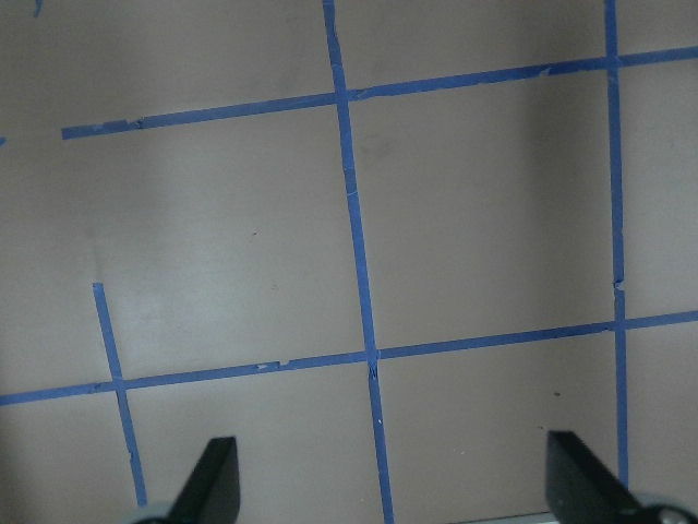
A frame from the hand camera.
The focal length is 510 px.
- Estimate the camera's range to the point at <537, 354>. (in centimeters)
- 48.7 centimeters
- Is the separation between the point at <444, 404> and the camera under 100 centimeters?
- Yes
- How much distance separates the camera from the point at <165, 249>? (in centimeters)
- 46.8 centimeters
- If you measured straight from the point at <191, 268> to the point at <444, 404> with a ruler, what would you get? (in centimeters)
- 27.6 centimeters
